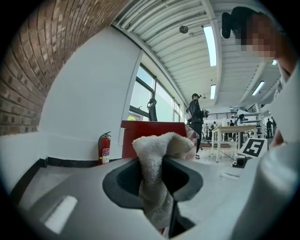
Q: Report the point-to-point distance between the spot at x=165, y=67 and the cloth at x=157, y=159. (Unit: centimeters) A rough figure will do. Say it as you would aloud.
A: two hundred eighty-eight centimetres
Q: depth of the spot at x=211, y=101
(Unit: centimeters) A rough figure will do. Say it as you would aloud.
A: three hundred fifty-eight centimetres
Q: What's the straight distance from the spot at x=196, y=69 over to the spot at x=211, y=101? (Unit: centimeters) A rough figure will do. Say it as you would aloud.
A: two hundred eighty-one centimetres
